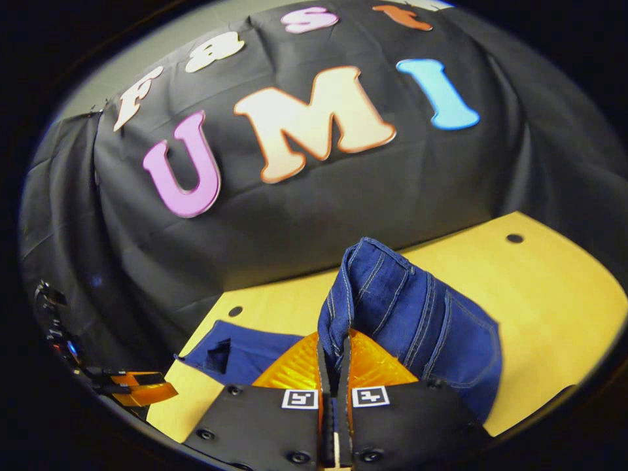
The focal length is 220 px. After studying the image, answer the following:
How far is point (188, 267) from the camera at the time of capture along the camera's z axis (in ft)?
1.759

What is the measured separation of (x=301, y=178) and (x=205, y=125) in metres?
0.252

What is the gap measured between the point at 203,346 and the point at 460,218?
0.717 metres

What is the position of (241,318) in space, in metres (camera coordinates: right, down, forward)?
(-0.188, 0.237, 0.474)

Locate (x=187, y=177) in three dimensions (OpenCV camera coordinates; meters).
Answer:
(-0.296, -0.152, 0.407)

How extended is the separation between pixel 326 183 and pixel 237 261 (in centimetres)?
30.8

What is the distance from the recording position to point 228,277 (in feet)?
1.770

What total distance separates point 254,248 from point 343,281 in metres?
0.360

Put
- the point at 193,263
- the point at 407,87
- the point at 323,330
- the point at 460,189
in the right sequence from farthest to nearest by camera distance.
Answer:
1. the point at 193,263
2. the point at 460,189
3. the point at 407,87
4. the point at 323,330

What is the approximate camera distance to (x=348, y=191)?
400mm

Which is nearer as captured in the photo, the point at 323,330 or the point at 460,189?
the point at 323,330

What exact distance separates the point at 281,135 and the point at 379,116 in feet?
0.632

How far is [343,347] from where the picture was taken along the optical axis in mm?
107

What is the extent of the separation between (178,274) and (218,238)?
24.7cm

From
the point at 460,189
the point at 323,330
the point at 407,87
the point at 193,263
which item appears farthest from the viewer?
the point at 193,263

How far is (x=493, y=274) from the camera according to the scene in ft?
1.022

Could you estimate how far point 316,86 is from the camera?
309 mm

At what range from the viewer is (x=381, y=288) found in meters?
0.159

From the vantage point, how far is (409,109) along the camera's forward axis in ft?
1.039

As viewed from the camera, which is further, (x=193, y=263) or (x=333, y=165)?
(x=193, y=263)

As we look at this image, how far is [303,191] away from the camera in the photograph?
16.05 inches

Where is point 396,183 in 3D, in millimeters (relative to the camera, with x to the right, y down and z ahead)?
(161, -119, 384)
